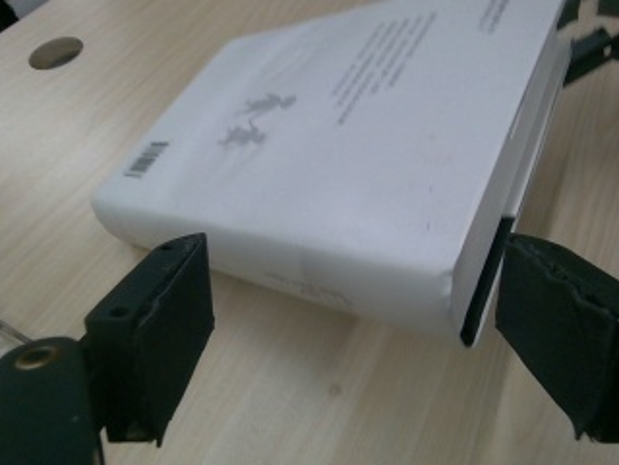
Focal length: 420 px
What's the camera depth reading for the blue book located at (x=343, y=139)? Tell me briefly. I don't see any blue book in this image.
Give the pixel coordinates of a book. (x=339, y=146)
